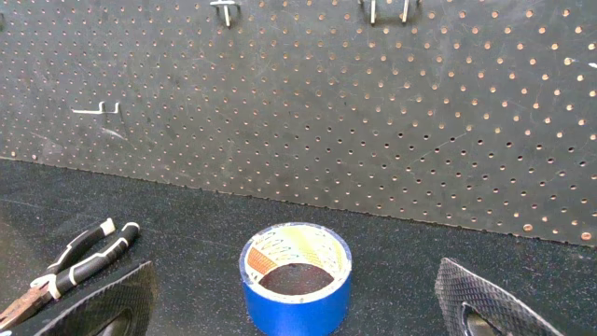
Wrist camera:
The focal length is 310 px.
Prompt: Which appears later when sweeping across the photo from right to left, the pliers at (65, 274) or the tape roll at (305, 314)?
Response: the pliers

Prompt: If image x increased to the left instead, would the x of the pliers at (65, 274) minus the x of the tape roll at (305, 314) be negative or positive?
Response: positive

